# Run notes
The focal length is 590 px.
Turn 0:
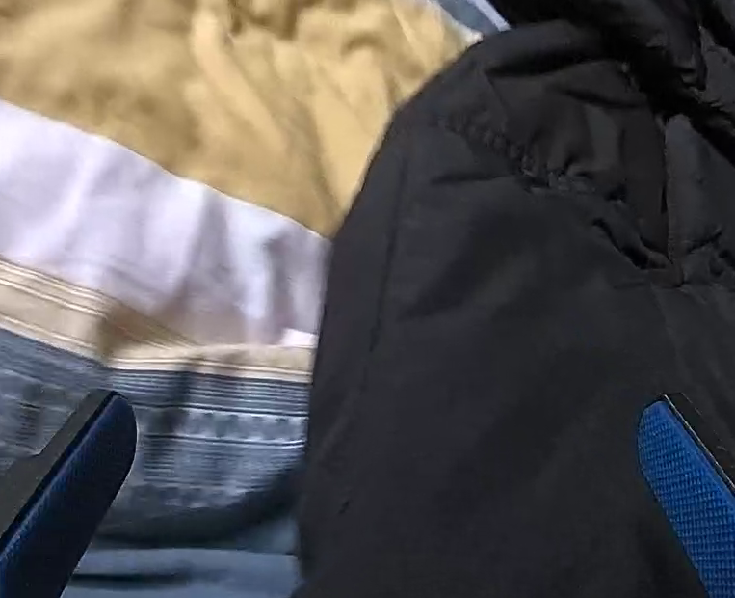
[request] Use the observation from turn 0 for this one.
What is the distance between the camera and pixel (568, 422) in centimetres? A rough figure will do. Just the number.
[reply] 17
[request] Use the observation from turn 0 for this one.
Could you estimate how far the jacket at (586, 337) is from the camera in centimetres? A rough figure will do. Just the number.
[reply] 19
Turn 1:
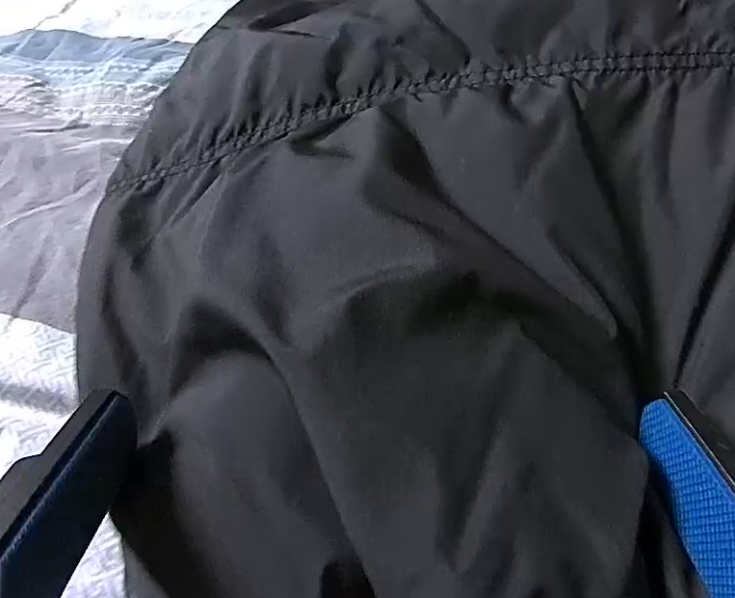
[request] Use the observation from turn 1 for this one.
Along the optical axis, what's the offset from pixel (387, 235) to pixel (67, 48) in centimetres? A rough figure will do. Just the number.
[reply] 24
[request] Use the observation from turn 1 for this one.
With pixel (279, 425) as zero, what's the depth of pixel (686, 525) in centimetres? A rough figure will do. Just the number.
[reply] -3
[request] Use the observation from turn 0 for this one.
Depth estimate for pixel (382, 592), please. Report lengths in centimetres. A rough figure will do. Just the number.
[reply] 14
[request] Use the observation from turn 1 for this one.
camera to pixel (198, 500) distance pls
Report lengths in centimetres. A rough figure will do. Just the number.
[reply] 11
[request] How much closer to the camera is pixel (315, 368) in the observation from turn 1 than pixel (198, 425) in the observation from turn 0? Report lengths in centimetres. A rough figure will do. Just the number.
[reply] 6
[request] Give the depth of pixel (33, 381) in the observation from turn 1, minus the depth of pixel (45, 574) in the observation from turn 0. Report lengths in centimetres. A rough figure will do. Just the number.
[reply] 13
